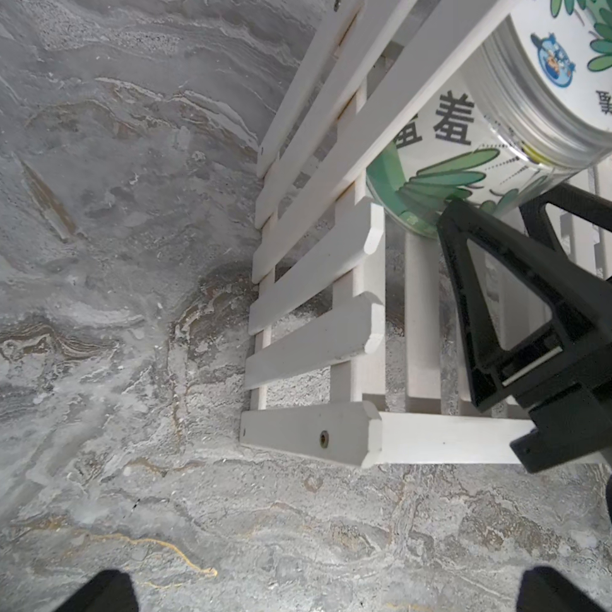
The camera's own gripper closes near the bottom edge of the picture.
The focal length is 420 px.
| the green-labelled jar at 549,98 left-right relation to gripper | right |
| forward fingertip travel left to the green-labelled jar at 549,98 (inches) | 4.1 |
